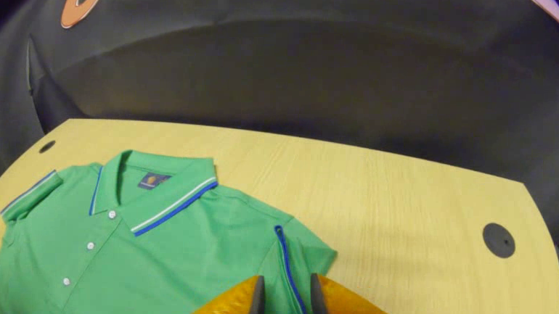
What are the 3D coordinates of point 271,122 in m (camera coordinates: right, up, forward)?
(-0.013, 0.061, 0.357)

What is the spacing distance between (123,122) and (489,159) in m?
0.702

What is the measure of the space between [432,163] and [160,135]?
43.0cm

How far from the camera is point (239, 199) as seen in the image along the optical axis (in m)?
0.224

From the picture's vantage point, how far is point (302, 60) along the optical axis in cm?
28.0

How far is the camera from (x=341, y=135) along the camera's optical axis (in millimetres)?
340

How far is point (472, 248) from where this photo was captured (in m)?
0.161

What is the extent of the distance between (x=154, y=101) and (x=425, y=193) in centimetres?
46.4

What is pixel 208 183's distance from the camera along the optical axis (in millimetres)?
240

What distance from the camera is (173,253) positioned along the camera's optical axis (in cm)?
17.1

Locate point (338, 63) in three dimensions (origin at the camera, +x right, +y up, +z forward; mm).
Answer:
(73, 137, 270)

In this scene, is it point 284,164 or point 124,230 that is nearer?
point 124,230

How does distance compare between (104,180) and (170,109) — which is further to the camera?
(170,109)

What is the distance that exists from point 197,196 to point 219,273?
0.323ft

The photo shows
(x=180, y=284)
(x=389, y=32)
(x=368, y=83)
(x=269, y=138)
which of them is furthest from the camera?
(x=269, y=138)

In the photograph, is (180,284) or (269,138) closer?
(180,284)

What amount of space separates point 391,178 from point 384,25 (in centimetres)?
21.6

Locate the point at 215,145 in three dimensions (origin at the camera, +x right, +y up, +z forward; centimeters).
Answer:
(-9.0, 2.0, 32.5)

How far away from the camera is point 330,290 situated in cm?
10.6

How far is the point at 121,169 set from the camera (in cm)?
27.0

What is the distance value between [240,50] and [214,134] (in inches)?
5.85

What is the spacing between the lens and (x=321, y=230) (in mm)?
197

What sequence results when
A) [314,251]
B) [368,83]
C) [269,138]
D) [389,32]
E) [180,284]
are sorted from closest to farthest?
1. [180,284]
2. [314,251]
3. [389,32]
4. [368,83]
5. [269,138]
